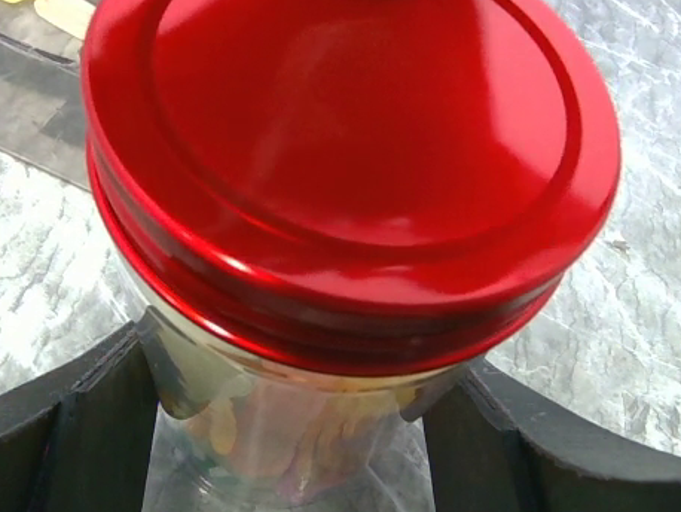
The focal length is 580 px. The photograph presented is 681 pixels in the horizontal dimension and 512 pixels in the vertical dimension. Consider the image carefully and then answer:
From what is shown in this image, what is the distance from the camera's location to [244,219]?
2.22 inches

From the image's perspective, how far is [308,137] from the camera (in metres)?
0.062

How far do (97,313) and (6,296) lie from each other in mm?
27

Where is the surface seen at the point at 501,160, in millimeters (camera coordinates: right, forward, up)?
(18, 65, 11)

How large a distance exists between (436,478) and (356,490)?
0.131 ft

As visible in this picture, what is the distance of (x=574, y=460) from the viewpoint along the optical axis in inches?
2.70

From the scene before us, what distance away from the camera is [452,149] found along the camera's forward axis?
2.53 inches

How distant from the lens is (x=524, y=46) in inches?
2.89

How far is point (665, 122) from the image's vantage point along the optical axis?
0.265 metres

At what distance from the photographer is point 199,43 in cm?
6.5

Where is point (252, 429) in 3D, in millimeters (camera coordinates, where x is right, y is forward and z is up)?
(-14, 94, -28)

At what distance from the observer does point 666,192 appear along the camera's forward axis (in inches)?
9.51

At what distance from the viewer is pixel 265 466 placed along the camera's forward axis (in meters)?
0.114

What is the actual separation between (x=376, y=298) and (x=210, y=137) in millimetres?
24

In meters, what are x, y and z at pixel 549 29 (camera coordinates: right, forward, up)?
(0.027, 0.075, 0.029)

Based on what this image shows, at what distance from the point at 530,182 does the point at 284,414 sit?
1.83 inches

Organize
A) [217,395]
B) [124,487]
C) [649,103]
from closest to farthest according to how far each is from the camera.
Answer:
[217,395] → [124,487] → [649,103]

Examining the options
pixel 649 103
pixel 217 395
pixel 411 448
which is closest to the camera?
pixel 217 395

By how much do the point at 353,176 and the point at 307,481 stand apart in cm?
8.7

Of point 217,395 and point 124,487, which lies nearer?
point 217,395

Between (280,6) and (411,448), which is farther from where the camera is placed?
(411,448)

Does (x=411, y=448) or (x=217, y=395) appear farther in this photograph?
(x=411, y=448)

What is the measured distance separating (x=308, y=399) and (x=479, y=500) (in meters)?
0.039
